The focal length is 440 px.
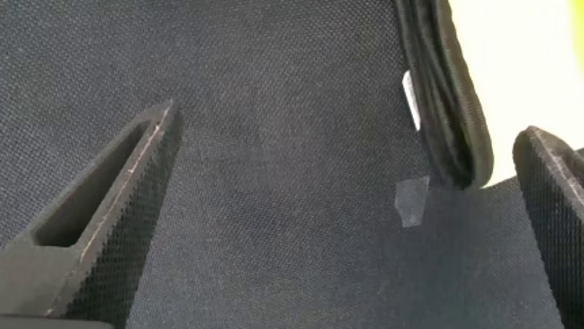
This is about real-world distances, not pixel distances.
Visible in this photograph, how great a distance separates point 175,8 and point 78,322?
0.540ft

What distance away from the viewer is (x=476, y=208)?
0.23m

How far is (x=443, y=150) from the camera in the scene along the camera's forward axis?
22.3 centimetres

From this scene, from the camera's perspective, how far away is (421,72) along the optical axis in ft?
0.69

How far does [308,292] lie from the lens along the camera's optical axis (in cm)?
22.8

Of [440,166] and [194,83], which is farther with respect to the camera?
[440,166]

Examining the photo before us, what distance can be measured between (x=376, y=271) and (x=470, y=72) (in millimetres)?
111

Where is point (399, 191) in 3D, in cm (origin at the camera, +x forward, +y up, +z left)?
(22.7, -1.4, -5.6)

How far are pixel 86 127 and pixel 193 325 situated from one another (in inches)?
4.31

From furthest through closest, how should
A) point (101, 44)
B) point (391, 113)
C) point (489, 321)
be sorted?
point (489, 321) → point (391, 113) → point (101, 44)

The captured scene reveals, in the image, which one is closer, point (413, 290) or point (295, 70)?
point (295, 70)

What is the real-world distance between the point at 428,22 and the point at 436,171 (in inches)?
2.96

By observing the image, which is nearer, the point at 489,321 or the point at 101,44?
the point at 101,44

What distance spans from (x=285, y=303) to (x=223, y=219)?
2.21 inches

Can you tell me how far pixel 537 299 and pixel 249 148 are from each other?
0.19 meters

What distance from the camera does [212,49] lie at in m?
0.20

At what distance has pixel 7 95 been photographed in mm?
192

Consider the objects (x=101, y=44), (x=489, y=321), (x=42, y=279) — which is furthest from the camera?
(x=489, y=321)

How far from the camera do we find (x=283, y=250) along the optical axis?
22.3 centimetres

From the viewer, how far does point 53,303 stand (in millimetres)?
67

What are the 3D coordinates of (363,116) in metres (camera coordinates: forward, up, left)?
(0.217, 0.024, -0.035)

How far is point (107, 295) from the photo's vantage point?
0.265 ft

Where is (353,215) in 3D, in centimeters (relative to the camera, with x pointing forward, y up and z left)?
(22.5, -2.6, -3.2)
